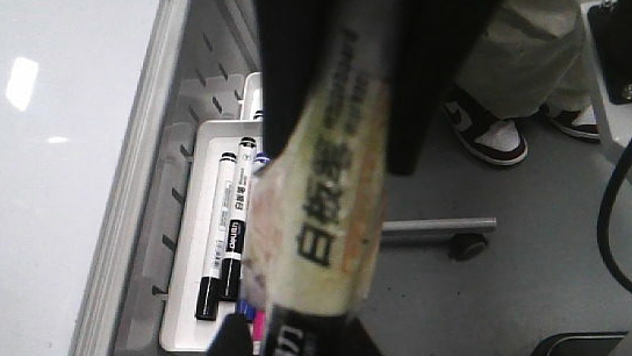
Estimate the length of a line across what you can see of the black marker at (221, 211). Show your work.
Real span ≈ 14.1 cm
Edge pixels: (205, 319), (231, 152)
Span in pixels = sqrt((231 - 205)^2 + (319 - 152)^2) = 169 px
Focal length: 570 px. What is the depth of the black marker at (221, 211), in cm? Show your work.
Depth = focal length * real span / span in pixels = 570 * 14.1 / 169 = 47.6 cm
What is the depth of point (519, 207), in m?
1.13
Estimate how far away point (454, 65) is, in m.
0.09
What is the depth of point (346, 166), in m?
0.09
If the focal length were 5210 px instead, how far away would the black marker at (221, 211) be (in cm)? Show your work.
Depth = focal length * real span / span in pixels = 5210 * 14.1 / 169 = 434.7 cm
